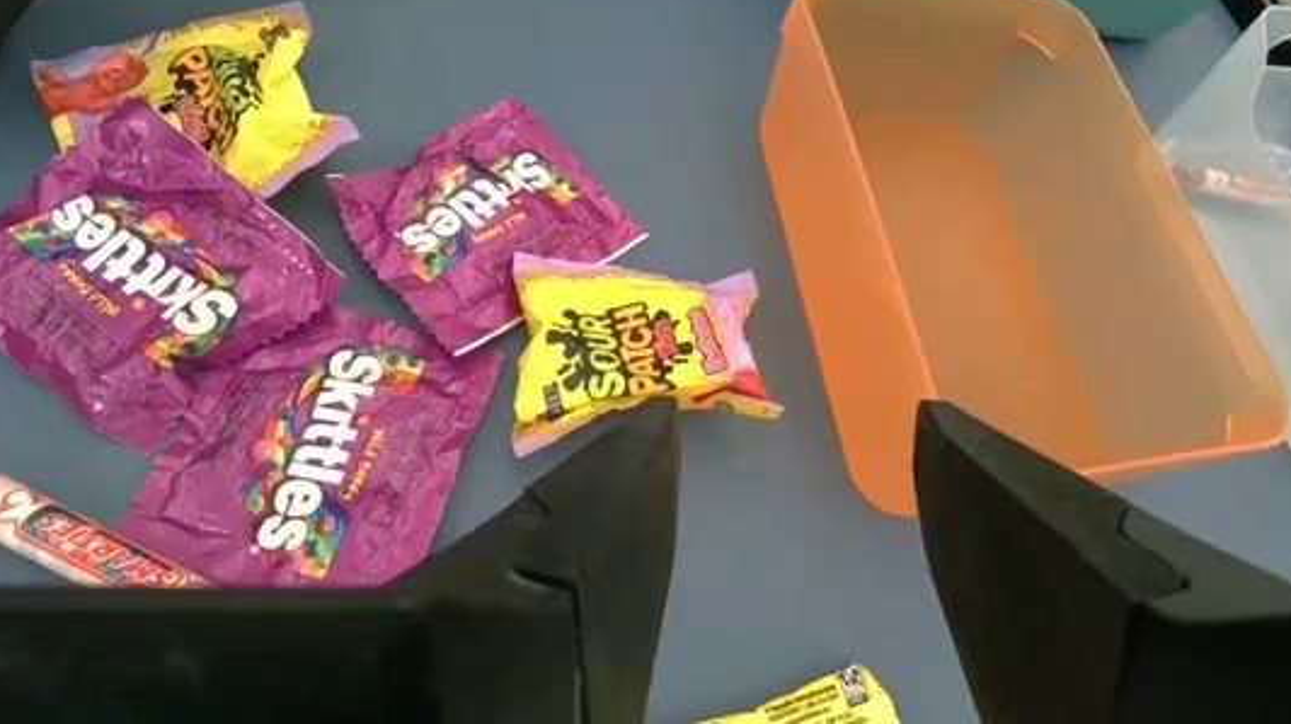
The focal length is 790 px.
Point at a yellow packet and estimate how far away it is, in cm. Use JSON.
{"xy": [211, 69], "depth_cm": 23.6}
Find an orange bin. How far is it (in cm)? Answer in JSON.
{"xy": [1020, 296], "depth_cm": 31.5}
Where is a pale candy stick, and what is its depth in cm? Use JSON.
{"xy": [56, 538], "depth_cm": 17.8}
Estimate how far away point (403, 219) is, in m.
0.244
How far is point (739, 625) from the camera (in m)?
0.222
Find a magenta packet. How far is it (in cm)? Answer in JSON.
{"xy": [497, 194], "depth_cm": 25.7}
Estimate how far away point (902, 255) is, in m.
0.308
